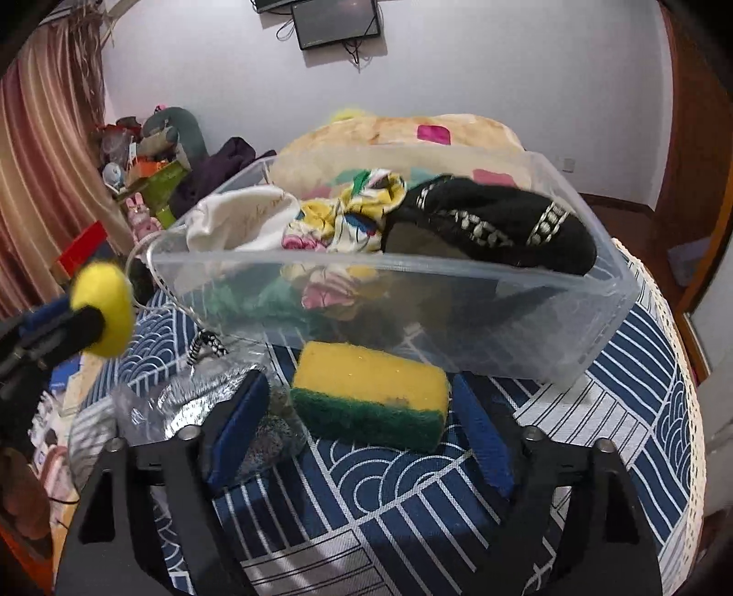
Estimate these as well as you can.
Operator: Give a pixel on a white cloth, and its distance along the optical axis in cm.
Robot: x=243, y=220, 17.2 cm
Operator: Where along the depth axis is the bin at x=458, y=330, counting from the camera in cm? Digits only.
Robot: 11.1
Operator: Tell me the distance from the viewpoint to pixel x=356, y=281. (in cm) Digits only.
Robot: 10.4
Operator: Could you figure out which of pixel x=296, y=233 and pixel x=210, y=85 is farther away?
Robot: pixel x=210, y=85
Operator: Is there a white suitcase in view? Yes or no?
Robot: no
